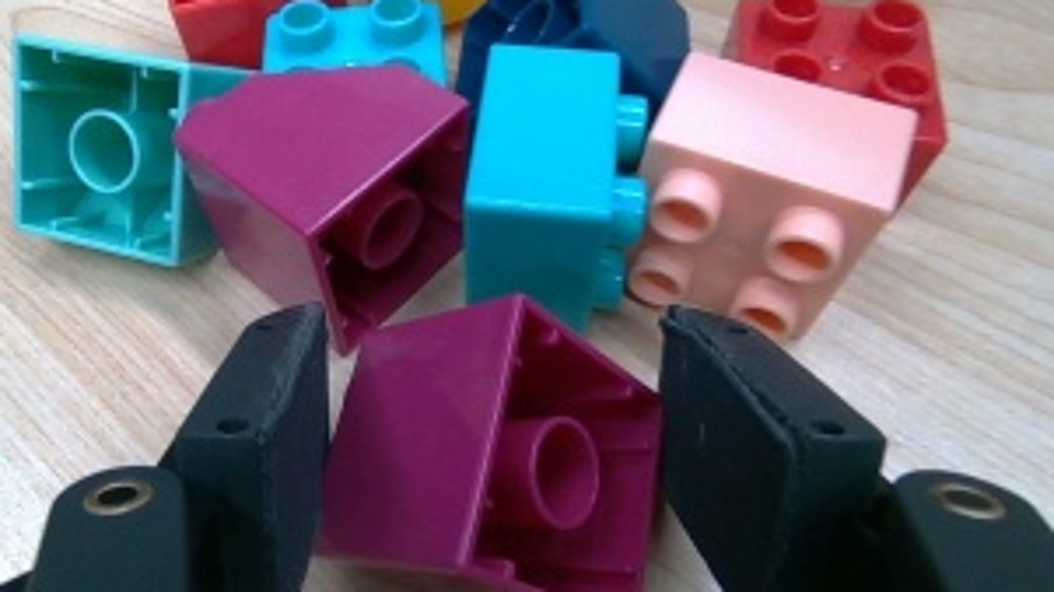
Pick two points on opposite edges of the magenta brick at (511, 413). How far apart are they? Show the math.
Physical size ~ 3.0 cm
Edge pixels: (472, 589), (535, 306)
Size in pixels = sqrt((535 - 472)**2 + (589 - 306)**2) = 290 px
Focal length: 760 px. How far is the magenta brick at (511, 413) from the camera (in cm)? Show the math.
Depth = focal length * physical size / size in pixels = 760 * 3.0 / 290 = 7.9 cm
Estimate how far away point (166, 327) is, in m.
0.13
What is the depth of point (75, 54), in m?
0.12
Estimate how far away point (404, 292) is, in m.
0.13
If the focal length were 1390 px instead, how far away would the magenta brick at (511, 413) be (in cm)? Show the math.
Depth = focal length * physical size / size in pixels = 1390 * 3.0 / 290 = 14.4 cm
